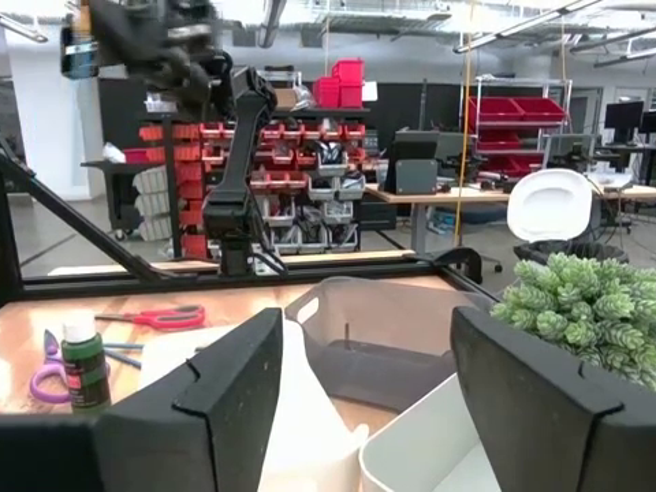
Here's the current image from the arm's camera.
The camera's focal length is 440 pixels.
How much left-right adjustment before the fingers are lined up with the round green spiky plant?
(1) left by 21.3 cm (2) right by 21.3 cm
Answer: (2) right by 21.3 cm
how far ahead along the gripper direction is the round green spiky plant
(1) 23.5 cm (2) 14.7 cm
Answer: (1) 23.5 cm
